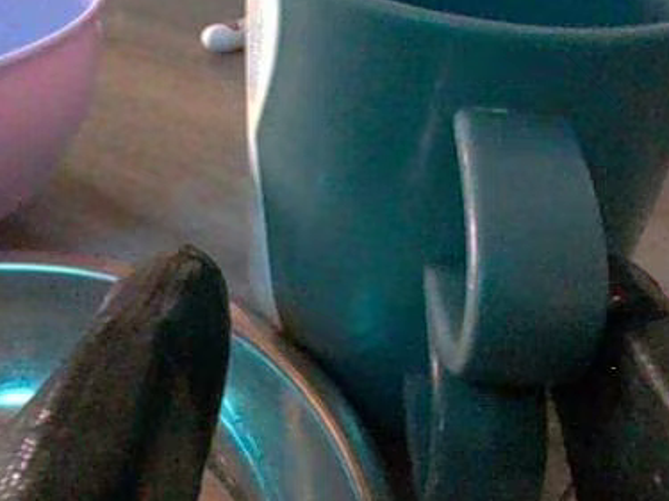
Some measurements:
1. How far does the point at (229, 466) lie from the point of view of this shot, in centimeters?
13.7 centimeters
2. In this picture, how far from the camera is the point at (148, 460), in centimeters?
6.6 centimeters
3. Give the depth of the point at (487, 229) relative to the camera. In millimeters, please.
76 millimeters
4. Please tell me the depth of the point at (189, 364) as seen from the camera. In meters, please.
0.079 meters
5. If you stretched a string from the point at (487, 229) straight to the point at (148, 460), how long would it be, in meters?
0.041 meters
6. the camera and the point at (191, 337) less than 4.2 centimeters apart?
No
